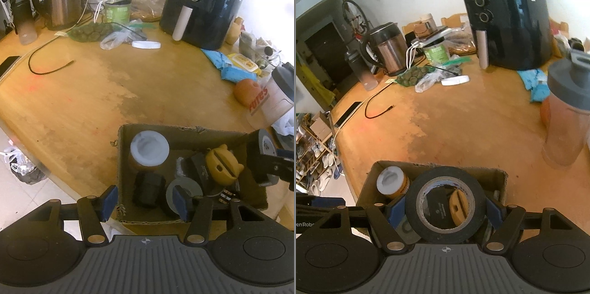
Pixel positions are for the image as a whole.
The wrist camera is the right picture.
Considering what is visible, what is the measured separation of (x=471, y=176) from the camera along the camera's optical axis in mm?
134

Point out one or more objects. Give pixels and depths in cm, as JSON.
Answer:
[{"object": "cardboard box", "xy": [495, 177], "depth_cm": 22.9}, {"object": "grey lid", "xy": [579, 88], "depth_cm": 13.1}, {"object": "black air fryer", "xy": [514, 31], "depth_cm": 38.0}, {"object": "steel kettle", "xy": [388, 49], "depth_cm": 66.1}]

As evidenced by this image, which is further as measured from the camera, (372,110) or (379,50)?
(379,50)

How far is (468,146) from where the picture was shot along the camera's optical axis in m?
0.352

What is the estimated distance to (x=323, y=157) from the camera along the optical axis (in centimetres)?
173.0

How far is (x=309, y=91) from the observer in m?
1.547

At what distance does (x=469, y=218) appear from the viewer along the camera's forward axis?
0.387ft

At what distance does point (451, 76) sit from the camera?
0.544 m

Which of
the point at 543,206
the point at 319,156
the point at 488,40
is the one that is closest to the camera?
the point at 543,206

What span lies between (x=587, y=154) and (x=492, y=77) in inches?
14.12

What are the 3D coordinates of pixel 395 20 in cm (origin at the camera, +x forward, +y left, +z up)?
(134.9, 49.4, 132.7)

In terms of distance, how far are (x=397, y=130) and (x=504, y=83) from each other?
337mm

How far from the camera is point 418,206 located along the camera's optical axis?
0.125 meters

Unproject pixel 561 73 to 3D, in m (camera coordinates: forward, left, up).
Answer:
(0.151, -0.137, 0.089)

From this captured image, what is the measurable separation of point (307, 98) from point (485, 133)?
2.164 m

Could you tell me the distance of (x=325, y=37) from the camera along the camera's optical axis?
3.028 metres

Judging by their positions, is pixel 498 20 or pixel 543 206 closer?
pixel 543 206

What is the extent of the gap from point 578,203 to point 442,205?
0.766 feet
